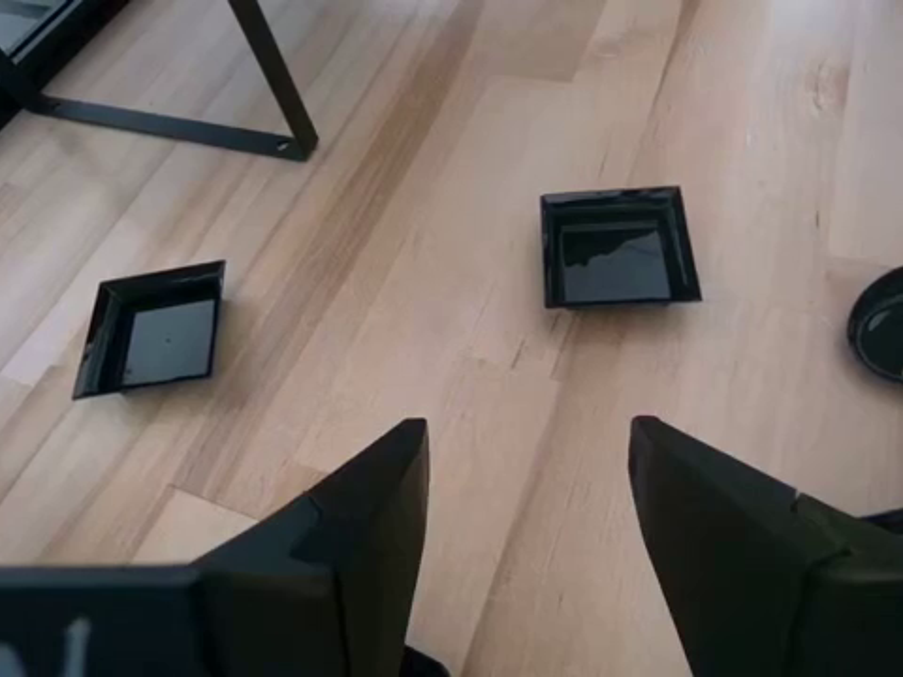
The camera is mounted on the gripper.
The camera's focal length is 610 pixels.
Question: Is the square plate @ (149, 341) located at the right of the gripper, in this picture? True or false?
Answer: false

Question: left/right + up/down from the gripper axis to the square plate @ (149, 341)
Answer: 163 millimetres to the left; 39 millimetres down

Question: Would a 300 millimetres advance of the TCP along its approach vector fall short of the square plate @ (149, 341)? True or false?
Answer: false

